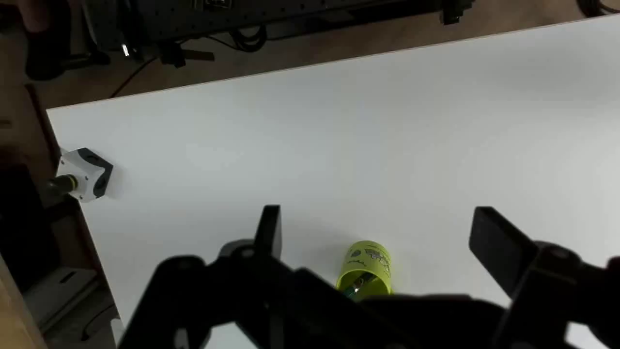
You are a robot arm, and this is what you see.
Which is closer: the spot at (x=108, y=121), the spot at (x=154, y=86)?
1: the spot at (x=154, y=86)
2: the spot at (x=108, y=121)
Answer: 2
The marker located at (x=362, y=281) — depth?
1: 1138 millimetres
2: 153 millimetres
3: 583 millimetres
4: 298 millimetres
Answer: 3
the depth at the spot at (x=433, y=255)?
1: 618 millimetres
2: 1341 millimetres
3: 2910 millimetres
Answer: 1
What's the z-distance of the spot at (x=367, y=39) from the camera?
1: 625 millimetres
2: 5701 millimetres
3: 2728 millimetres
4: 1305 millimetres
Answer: 4
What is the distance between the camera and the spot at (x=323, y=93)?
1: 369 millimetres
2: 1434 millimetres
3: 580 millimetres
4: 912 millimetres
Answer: 3
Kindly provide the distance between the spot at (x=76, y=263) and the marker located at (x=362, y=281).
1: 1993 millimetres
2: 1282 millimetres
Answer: 1
